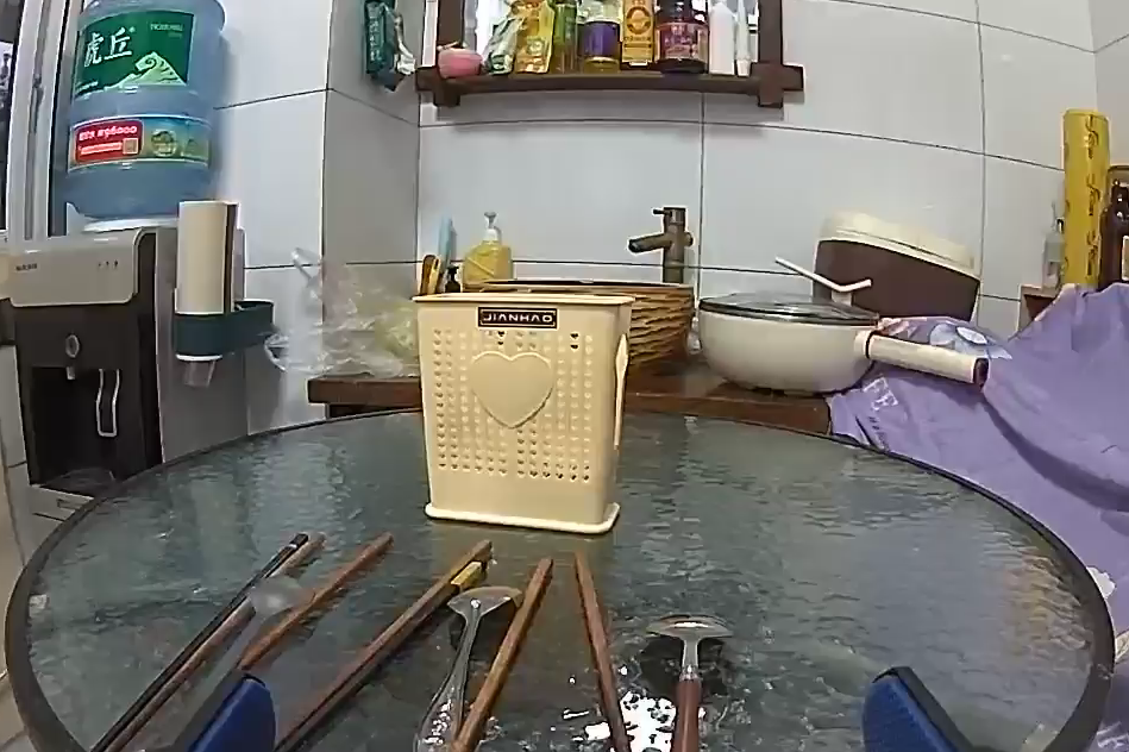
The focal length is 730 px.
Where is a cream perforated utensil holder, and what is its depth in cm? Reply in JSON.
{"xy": [521, 377], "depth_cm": 47.4}
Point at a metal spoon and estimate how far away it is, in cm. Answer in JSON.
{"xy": [449, 705], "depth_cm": 28.7}
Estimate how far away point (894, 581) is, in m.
0.419
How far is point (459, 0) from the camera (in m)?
1.324
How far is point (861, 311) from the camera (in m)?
1.050
